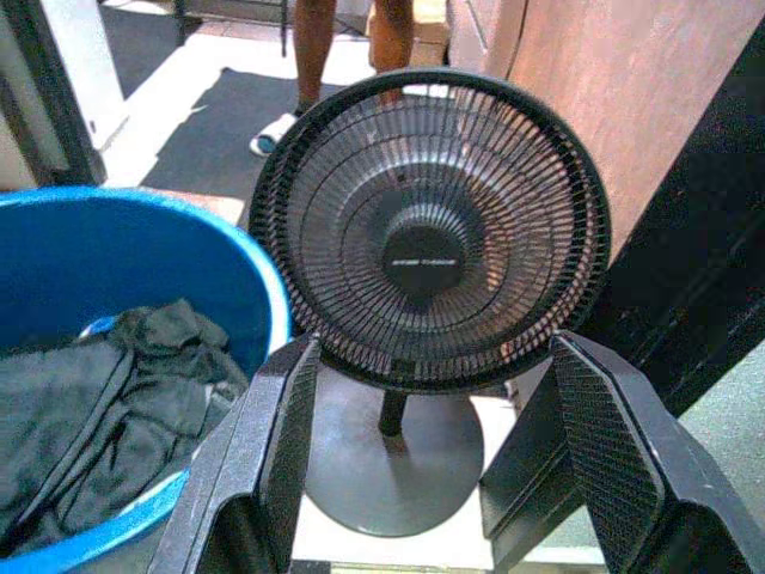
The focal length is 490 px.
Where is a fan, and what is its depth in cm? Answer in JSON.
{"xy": [428, 215], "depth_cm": 45.6}
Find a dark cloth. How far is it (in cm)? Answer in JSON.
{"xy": [108, 413], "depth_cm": 39.8}
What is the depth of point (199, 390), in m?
0.439
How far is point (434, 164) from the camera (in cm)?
43.3
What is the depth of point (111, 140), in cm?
128.6
